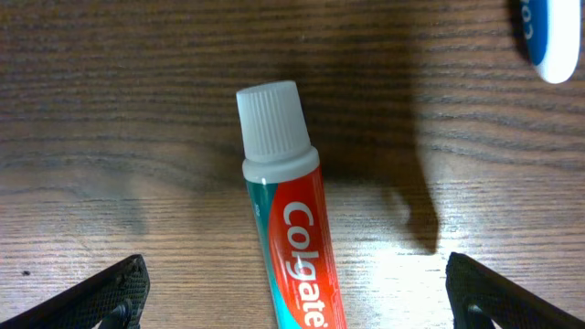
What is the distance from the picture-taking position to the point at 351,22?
0.272ft

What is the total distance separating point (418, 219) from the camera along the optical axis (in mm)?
102

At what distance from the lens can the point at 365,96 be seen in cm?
8.9

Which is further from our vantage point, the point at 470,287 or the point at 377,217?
the point at 377,217

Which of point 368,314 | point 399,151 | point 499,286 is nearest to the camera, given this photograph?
point 499,286

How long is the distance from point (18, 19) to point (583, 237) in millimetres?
193

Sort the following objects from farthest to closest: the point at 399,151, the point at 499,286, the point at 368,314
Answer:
the point at 368,314 → the point at 399,151 → the point at 499,286

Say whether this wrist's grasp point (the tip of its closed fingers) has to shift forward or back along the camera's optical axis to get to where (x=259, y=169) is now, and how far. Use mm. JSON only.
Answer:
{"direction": "back", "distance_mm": 17}

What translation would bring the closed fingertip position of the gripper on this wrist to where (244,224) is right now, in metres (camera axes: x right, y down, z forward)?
(-0.016, -0.013, 0.011)

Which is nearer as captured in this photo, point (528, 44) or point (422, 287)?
point (528, 44)

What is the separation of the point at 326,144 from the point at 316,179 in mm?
18

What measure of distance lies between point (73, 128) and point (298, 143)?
76 millimetres

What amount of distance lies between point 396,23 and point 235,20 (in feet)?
0.148

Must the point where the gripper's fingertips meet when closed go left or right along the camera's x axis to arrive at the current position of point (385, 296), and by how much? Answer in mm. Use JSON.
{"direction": "right", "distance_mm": 37}

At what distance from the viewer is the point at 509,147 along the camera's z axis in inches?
3.62

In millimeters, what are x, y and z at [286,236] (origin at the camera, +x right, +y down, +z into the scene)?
(-1, 20, 82)

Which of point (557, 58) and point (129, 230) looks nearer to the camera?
point (557, 58)

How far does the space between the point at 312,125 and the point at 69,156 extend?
0.083 m

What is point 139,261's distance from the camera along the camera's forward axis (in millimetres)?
91

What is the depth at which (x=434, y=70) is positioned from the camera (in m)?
0.086

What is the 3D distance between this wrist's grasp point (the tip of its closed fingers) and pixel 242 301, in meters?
0.035

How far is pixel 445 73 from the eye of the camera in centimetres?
8.6

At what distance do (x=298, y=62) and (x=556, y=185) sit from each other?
92 mm

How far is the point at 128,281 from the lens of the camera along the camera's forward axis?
0.278 ft

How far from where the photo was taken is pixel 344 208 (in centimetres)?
10.2

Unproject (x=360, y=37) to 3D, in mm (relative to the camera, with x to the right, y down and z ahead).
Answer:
(20, -36, 84)

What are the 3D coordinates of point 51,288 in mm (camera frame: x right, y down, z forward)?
(-97, 51, 120)
